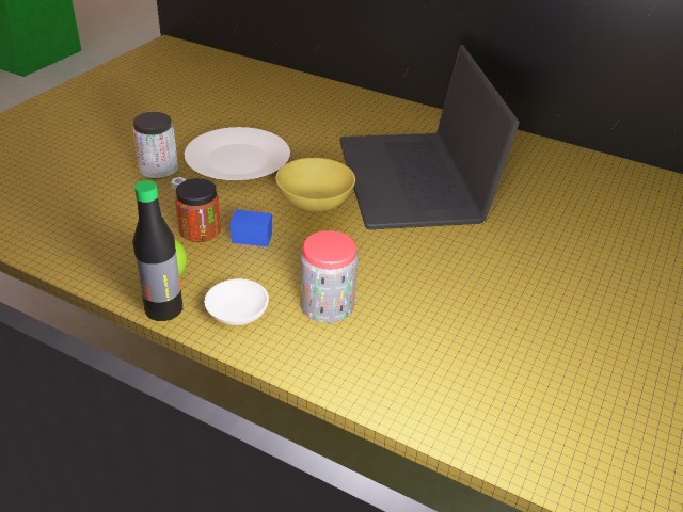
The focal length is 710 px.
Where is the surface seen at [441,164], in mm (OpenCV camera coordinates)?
(211, -193, 1489)

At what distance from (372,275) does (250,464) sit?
2.093 ft

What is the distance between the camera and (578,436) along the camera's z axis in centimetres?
96.3

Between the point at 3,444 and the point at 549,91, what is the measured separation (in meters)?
1.273

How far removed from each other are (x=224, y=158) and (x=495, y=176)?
0.568 m

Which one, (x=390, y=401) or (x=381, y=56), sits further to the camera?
(x=381, y=56)

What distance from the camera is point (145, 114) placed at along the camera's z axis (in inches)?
54.74

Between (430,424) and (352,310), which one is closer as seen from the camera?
(430,424)

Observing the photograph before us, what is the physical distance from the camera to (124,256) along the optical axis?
122.3cm

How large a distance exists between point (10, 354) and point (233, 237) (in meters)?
0.575

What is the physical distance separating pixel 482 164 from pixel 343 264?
0.440 meters

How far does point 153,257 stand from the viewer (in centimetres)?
102.4

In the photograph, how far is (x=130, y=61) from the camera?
6.104ft

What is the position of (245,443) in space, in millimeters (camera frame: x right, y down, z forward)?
(-80, 156, 590)

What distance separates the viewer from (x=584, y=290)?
1.206m

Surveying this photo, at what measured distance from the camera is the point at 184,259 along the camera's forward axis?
3.787ft

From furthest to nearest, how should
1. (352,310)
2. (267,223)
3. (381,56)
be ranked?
(381,56) → (267,223) → (352,310)

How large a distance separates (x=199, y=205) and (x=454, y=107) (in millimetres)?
607

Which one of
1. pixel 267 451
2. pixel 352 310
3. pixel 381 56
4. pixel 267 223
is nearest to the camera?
pixel 267 451

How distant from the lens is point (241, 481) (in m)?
0.629

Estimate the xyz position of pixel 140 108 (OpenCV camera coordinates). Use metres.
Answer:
(-0.472, -0.347, 1.656)

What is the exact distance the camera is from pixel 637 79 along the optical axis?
146.8cm

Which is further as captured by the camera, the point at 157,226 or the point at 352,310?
the point at 352,310
